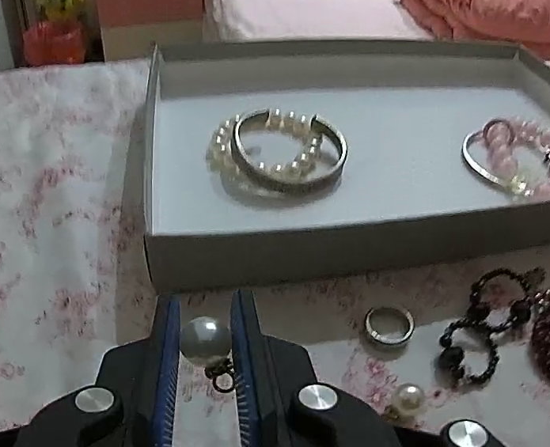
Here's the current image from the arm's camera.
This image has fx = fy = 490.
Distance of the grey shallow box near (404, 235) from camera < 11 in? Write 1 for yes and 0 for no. 1
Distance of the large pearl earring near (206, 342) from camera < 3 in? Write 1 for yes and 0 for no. 0
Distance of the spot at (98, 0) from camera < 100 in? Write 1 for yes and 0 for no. 1
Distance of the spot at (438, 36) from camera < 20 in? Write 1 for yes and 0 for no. 0
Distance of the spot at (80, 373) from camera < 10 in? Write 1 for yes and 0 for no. 1
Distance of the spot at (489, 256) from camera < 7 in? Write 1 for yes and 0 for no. 0
